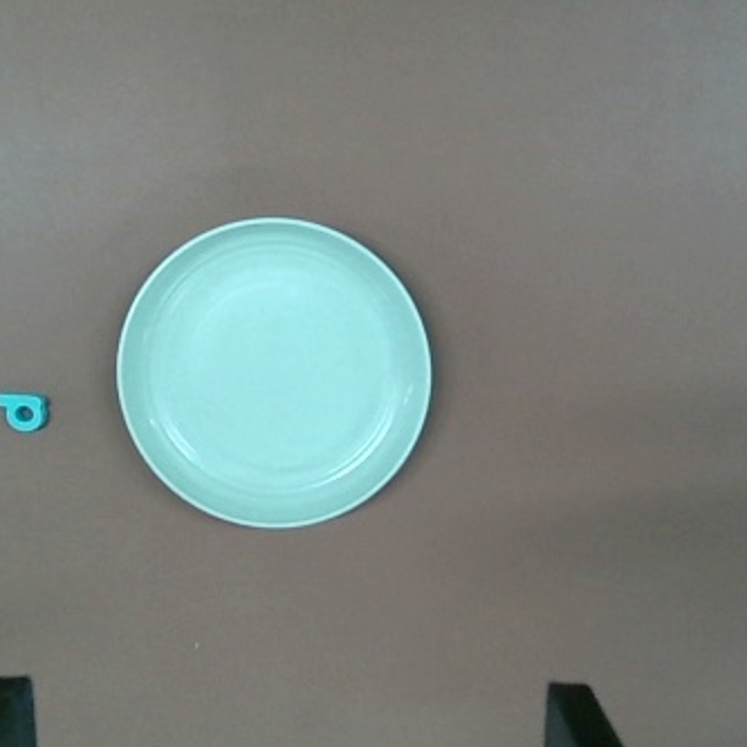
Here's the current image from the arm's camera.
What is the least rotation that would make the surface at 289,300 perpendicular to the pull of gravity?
1 deg.

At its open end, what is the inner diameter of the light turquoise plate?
19 centimetres.

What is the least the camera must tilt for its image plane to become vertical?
81 deg.

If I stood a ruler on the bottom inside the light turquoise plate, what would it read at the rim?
2 centimetres.

